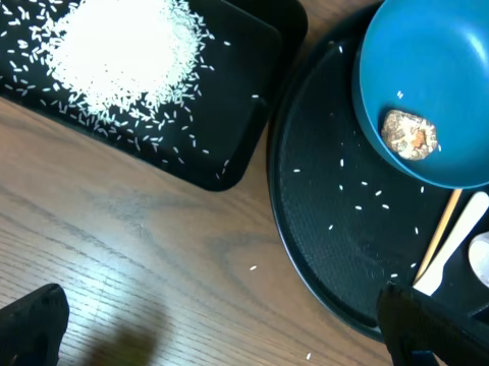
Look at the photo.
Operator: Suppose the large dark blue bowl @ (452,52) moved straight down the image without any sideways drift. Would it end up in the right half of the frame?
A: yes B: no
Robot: A
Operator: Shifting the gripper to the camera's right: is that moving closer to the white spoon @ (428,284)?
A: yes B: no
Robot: A
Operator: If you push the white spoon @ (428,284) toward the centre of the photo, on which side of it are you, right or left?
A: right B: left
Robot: A
